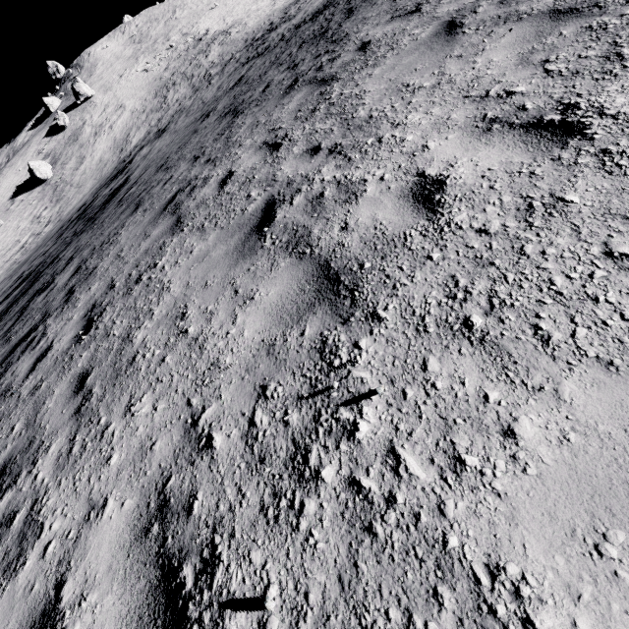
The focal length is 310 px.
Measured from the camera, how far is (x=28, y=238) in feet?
97.4

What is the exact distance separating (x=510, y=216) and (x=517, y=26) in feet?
11.2

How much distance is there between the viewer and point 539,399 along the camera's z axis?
145cm

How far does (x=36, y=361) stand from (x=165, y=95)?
131 ft

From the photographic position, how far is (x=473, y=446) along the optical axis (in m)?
1.46

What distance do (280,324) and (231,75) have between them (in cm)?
2420

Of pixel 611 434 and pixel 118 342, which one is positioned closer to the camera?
pixel 611 434

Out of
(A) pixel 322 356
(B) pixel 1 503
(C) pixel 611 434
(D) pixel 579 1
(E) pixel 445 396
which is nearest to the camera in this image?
(C) pixel 611 434

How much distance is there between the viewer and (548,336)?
1.60 m

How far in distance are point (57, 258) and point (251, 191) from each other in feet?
36.1

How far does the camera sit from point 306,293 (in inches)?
104

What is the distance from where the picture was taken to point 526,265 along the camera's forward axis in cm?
189

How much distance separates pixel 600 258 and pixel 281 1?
49.0m

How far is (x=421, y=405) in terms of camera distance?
5.49ft

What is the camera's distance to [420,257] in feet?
7.53

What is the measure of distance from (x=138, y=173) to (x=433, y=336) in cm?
1741

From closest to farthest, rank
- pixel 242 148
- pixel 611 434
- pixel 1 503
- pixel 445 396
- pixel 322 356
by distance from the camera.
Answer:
pixel 611 434 → pixel 445 396 → pixel 322 356 → pixel 1 503 → pixel 242 148

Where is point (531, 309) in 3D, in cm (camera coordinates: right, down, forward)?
(118, -3, 172)

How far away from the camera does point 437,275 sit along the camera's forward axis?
6.97ft

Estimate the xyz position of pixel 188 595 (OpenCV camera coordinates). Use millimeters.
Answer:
(-661, 1469, 1646)

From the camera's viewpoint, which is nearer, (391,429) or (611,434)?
(611,434)

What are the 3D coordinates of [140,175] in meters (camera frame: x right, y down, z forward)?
(-7.70, -6.14, 13.88)
